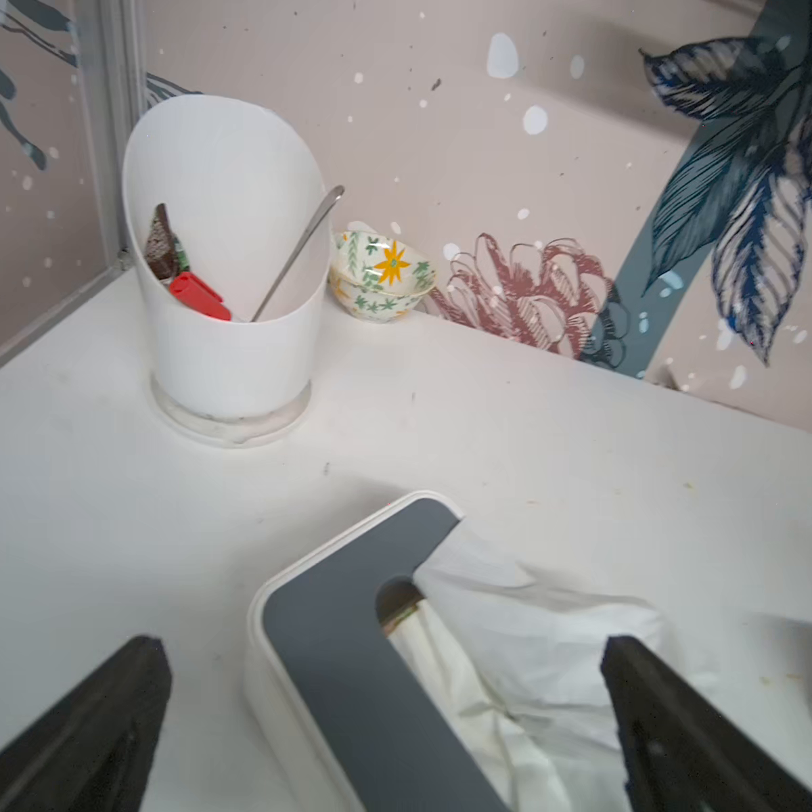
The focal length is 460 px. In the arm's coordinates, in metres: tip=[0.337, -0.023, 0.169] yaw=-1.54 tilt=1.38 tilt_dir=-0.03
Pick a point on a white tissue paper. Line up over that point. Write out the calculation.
White tissue paper: pixel (501, 652)
Spot straight below the gripper: (311, 789)
Offset right in the image ≈ 0.073 m
Offset up in the image ≈ 0.045 m
Image right, in the arm's axes = (cos(yaw), sin(yaw)) = (cos(-1.54), sin(-1.54)) = (0.031, -1.000)
Image up, in the arm's axes = (-sin(yaw), cos(yaw)) = (1.000, 0.031)
Move = offset right * image right + offset up * image up = 0.073 * (0.031, -1.000) + 0.045 * (1.000, 0.031) = (0.047, -0.072) m
New position = tip + move = (0.337, -0.023) + (0.047, -0.072) = (0.384, -0.095) m
Distance to move = sqrt(0.047^2 + (-0.072)^2) = 0.086 m
Already lined up (within 0.02 m)? 0.086 >= 0.02, so no
